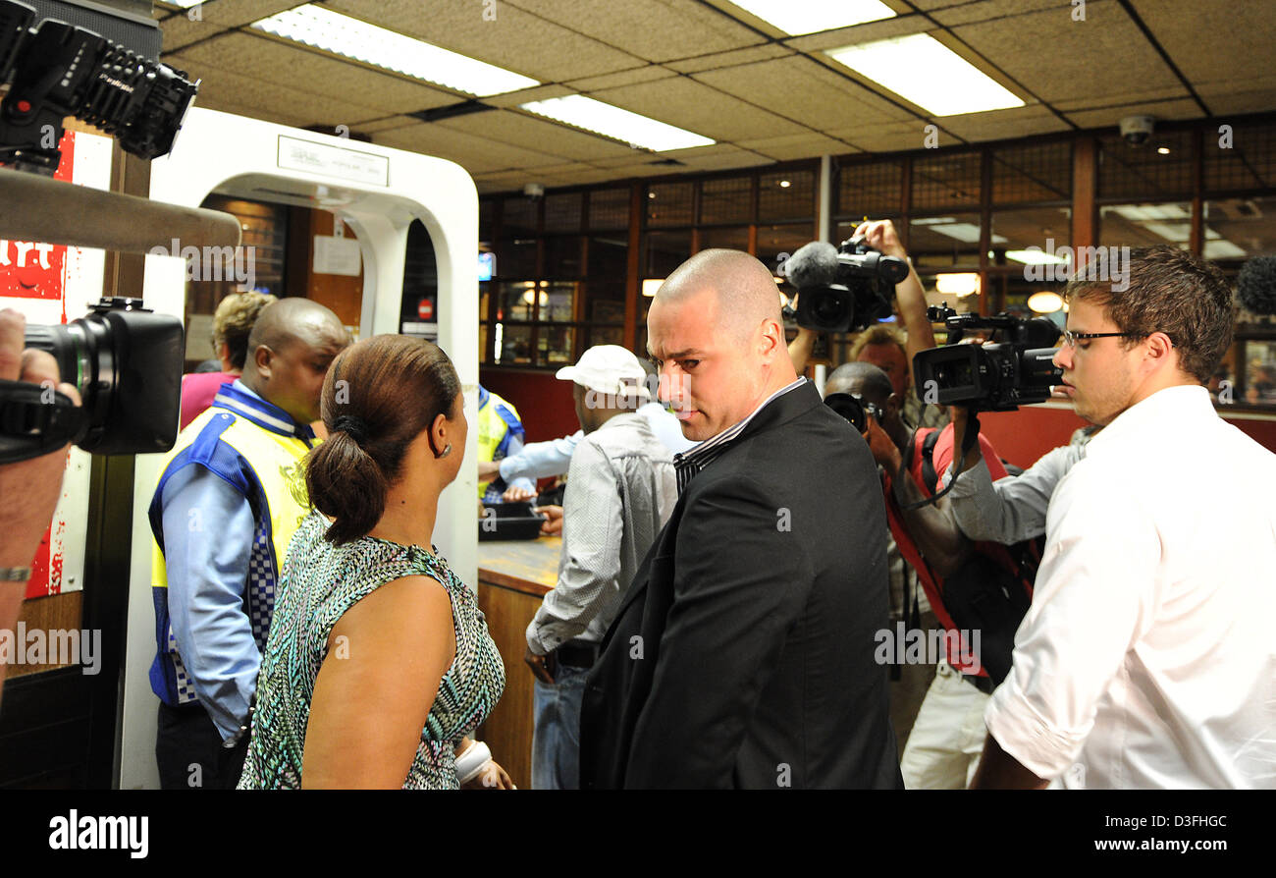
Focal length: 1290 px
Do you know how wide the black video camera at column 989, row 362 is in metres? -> 0.21
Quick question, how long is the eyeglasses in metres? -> 0.15
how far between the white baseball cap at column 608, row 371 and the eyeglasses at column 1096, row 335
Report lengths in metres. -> 1.46
